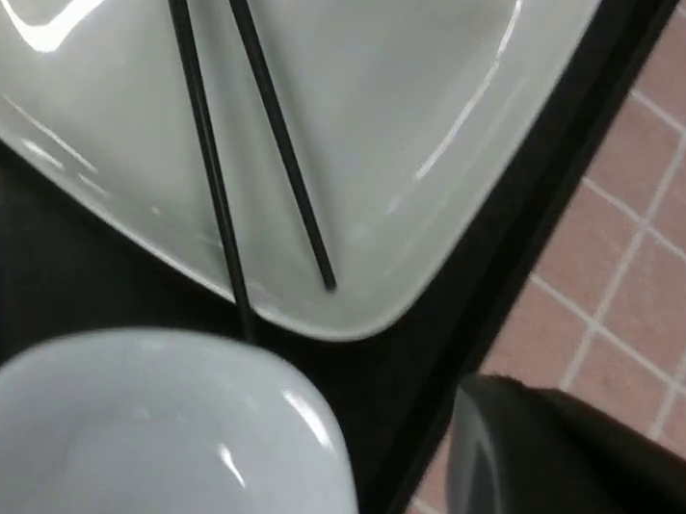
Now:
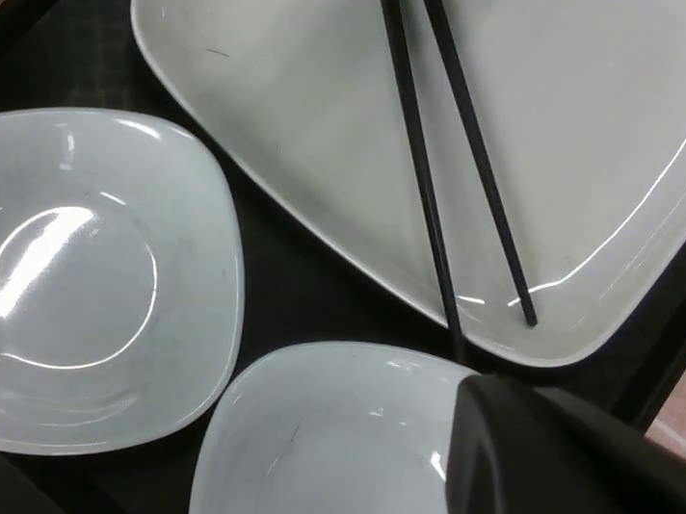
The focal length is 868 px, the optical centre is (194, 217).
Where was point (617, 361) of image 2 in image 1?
[431, 320]
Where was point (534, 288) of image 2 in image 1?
[333, 247]
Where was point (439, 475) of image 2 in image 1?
[234, 474]
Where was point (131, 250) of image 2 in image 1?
out of view
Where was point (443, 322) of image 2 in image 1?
[230, 297]
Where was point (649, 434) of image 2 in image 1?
hidden
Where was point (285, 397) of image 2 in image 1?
[48, 403]
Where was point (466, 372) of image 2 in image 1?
[259, 354]
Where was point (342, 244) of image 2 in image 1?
[115, 213]
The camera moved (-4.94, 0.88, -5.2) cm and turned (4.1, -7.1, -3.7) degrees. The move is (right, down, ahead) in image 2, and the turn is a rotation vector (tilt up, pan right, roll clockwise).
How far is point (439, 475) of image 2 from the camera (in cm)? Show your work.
In image 1: (234, 474)
Lens distortion: small
Corrected for the turn = (234, 474) rotated by (-4.1, 7.1, 3.7) degrees = (326, 553)
Disparity in x = 326 - 439 = -113 px
Pixels from centre = 326 - 194 = 132 px
Depth = (focal length * move right - pixels from centre * move ahead) / disparity = (868 * (-4.94) - 132 * (-5.2)) / (-113) = (-4287.92 - (-686.4)) / (-113) = -3601.52 / (-113) = 31.9 cm
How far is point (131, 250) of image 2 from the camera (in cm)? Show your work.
In image 1: out of view, so can't triangulate
Depth ≈ 33.7 cm
